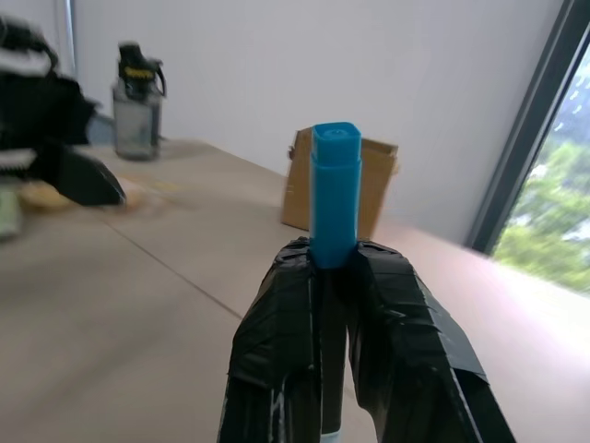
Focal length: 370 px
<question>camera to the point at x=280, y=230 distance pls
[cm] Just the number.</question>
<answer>52.0</answer>
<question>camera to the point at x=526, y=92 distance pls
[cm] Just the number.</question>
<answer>63.0</answer>
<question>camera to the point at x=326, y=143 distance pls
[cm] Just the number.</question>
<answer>7.9</answer>
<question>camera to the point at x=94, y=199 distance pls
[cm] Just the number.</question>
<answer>21.6</answer>
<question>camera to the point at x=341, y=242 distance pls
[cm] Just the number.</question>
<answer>8.7</answer>
